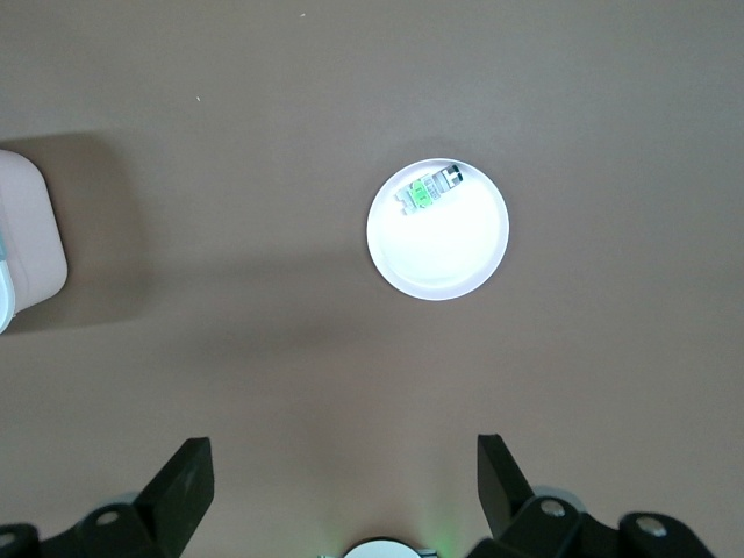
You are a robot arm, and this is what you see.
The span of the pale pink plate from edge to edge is 18 centimeters.
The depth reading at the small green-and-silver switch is 56 centimeters.
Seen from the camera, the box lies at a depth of 53 centimeters.
